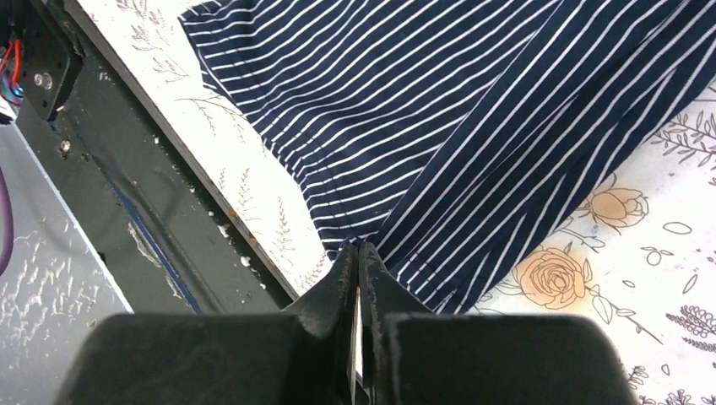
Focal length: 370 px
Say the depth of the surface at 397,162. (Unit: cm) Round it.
18 cm
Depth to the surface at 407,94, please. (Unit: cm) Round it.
18 cm
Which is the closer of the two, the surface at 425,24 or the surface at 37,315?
the surface at 425,24
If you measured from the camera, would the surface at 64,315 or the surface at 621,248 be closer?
the surface at 621,248
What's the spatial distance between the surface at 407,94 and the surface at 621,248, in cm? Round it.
11 cm
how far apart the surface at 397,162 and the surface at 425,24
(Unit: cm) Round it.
6 cm
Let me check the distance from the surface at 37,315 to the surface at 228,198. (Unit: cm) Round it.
29 cm
